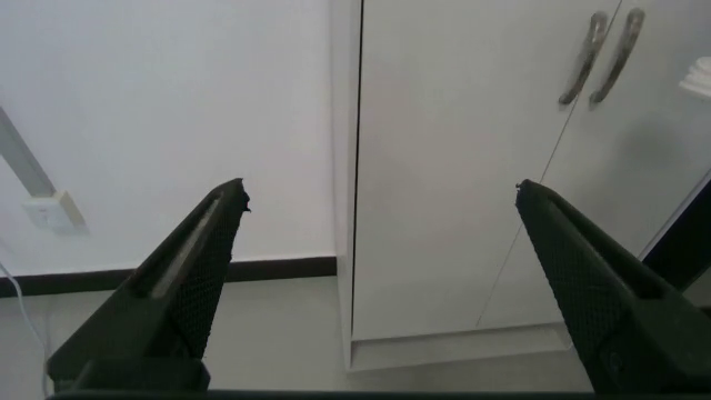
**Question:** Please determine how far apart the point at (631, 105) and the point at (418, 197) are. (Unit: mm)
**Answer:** roughly 242 millimeters

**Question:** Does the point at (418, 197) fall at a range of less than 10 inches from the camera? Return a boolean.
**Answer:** false

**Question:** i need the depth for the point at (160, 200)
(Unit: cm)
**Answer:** roughly 67.6 centimeters

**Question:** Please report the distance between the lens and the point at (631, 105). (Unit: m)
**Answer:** roughly 0.374 meters

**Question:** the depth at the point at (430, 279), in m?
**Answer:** roughly 0.526 meters

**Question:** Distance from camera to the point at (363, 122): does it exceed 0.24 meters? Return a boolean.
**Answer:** true

